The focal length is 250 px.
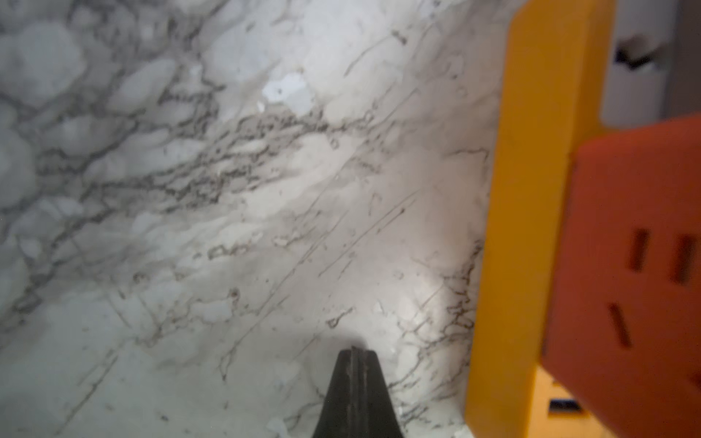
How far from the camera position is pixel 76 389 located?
0.304 feet

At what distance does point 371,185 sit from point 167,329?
0.302 ft

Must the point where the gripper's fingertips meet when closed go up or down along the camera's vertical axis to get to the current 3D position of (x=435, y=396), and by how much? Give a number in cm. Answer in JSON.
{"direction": "down", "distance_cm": 1.7}

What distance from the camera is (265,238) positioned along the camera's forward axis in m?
0.091

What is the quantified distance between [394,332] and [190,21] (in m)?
0.127

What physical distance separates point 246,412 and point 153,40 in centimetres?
13.1

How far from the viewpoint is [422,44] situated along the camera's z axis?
0.088m

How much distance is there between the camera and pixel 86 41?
0.268 ft

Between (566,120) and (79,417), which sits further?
(79,417)

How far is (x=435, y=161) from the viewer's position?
9.2cm

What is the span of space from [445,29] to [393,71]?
2.3 centimetres

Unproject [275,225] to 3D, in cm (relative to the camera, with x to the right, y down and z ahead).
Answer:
(-2.9, 0.1, 9.1)

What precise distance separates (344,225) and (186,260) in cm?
6.0

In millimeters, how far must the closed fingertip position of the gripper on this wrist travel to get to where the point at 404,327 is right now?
23

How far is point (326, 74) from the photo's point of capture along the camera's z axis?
0.285 feet

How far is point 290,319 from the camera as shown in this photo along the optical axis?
0.312 ft

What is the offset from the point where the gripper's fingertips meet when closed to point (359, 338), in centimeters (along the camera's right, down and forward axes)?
(0.2, -0.7, 0.2)

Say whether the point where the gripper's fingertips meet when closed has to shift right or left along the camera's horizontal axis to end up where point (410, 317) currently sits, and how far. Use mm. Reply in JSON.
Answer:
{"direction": "right", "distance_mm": 23}

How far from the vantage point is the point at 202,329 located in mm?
93

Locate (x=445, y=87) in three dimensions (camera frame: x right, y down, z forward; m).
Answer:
(0.034, -0.046, 0.090)

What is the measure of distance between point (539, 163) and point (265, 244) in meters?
0.093

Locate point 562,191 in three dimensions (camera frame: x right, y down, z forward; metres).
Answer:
(0.055, -0.008, 0.065)

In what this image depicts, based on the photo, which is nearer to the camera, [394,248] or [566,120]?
[566,120]

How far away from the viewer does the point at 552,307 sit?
2.57 inches
